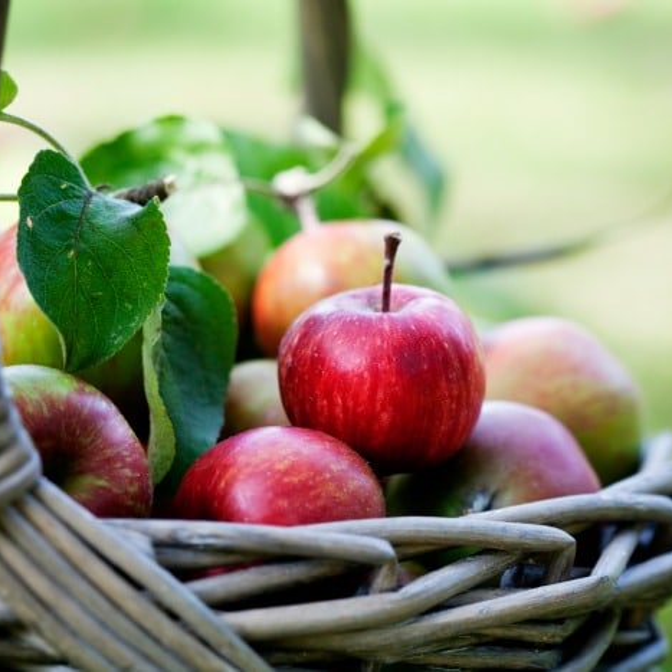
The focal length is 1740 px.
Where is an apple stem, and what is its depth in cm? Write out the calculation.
Pixel: (389, 269)
Edge pixels: (383, 311), (393, 232)
Size in pixels = sqrt((393 - 383)^2 + (311 - 232)^2) = 80 px
True size: about 2.7 cm
Distance from the camera = focal length * true size / size in pixels = 1740 * 2.7 / 80 = 58.7 cm
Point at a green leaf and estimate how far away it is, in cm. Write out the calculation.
Pixel: (186, 373)
Edge pixels: (171, 494), (200, 272)
Size in pixels = sqrt((200 - 171)^2 + (494 - 272)^2) = 224 px
True size: about 7.7 cm
Distance from the camera = focal length * true size / size in pixels = 1740 * 7.7 / 224 = 59.8 cm
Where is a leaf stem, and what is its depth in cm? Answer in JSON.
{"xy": [43, 137], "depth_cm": 58.4}
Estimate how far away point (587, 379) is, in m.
0.67
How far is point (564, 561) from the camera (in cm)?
52.4
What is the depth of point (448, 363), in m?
0.57
